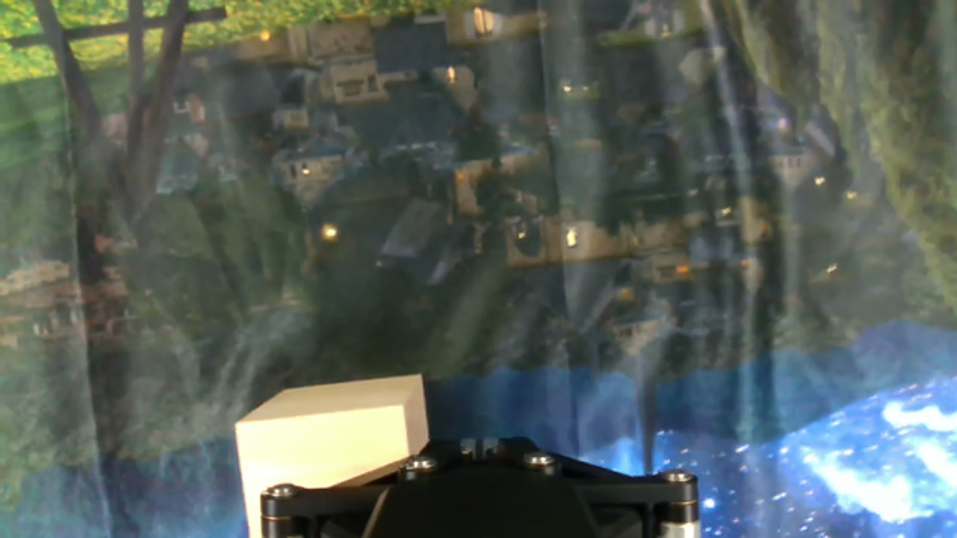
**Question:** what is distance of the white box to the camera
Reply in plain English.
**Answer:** The range from the camera to the white box is 24.0 centimeters.

